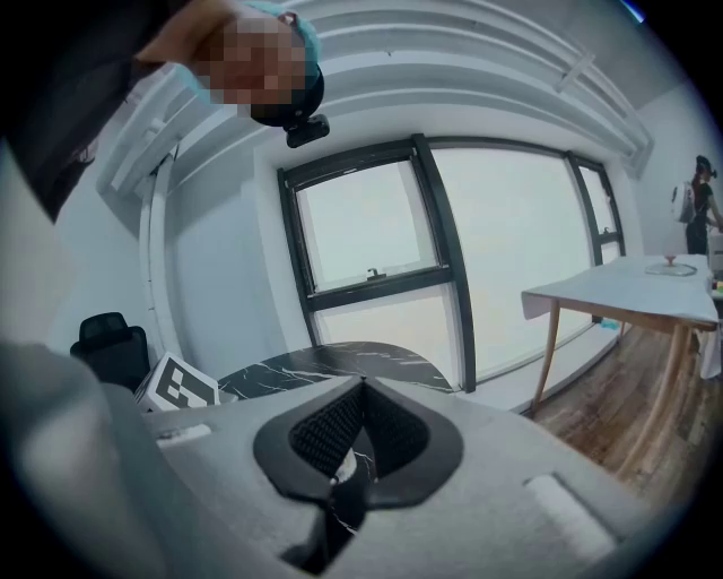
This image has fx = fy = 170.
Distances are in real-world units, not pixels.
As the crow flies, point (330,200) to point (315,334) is 84.4 centimetres.
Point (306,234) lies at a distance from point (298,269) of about 24.4 centimetres.
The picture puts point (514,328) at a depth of 97.3 centimetres.
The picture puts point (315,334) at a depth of 100.2 centimetres.
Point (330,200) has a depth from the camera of 100.4 centimetres.
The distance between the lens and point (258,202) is 69.1 centimetres.
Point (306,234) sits 103.0 centimetres from the camera.
